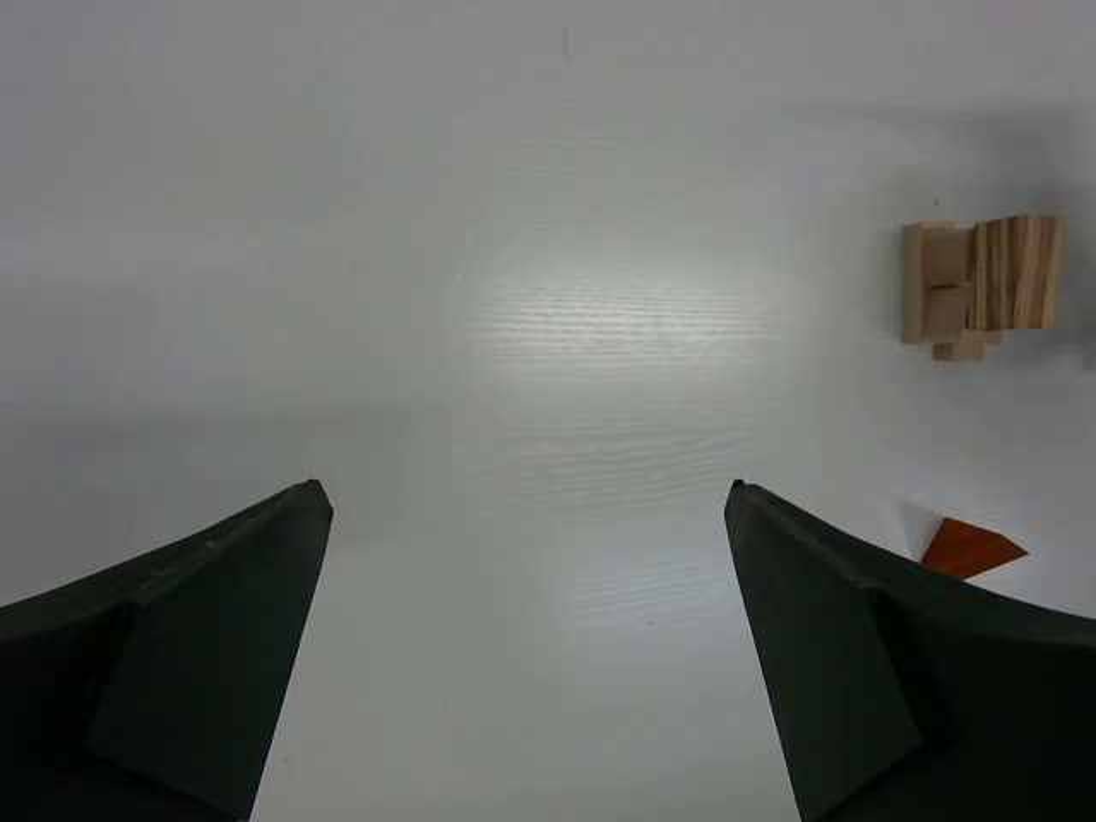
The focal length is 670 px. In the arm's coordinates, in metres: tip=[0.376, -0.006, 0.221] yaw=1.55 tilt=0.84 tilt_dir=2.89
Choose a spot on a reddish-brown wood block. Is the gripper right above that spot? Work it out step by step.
Reddish-brown wood block: pixel (964, 552)
Where the gripper would land: (442, 423)
Error right in the image ≈ 0.332 m
Error up in the image ≈ -0.092 m
Image right, in the arm's axes = (cos(yaw), sin(yaw)) = (cos(1.55), sin(1.55)) = (0.021, 1.000)
Image up, in the arm's axes = (-sin(yaw), cos(yaw)) = (-1.000, 0.021)
Move = error right · image right + error up · image up = 0.332 · (0.021, 1.000) + (-0.092) · (-1.000, 0.021) = (0.099, 0.330) m
New position = tip + move = (0.376, -0.006) + (0.099, 0.330) = (0.475, 0.324) m
Distance to move = √(0.099² + 0.330²) = 0.345 m
Lined up (within 0.02 m)? 0.345 ≥ 0.02, so no
